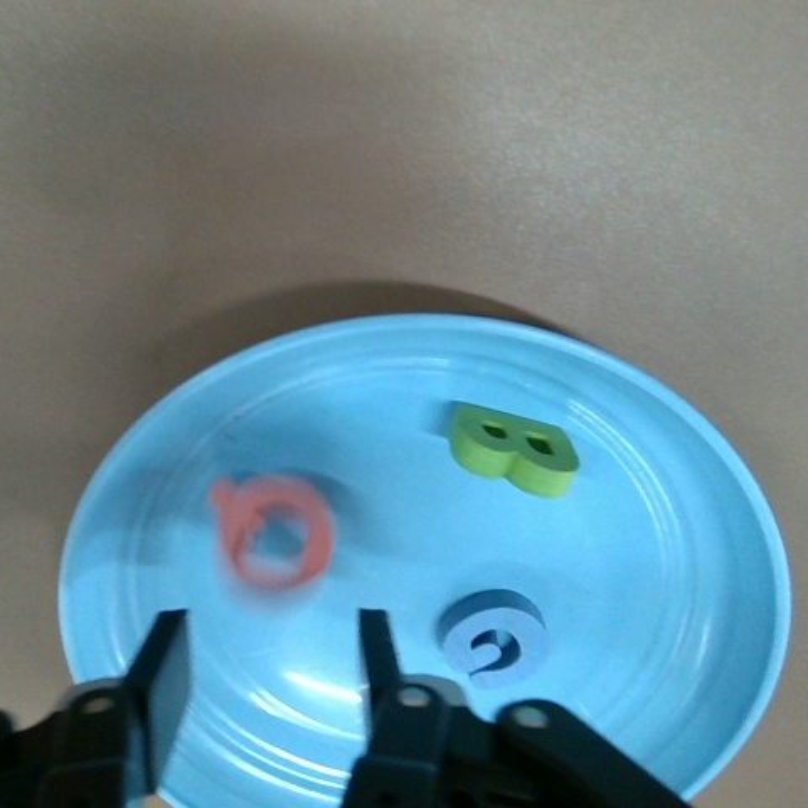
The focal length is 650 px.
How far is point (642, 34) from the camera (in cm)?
14.0
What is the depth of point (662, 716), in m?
0.192
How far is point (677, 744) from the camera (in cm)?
19.1
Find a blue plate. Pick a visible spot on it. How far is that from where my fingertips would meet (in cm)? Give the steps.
Where the fingertips would meet: pixel (270, 643), depth ≈ 16.4 cm
Blue plate: pixel (652, 571), depth ≈ 18.1 cm
Ahead = object depth - fingertip depth = 18.1 - 16.4 = 1.7 cm
Right of the fingertips ≈ 10.6 cm
Down from the fingertips ≈ -1.4 cm
Distance = √(ahead² + right² + down²) = √(1.7² + 10.6² + (-1.4)²) = 10.8 cm
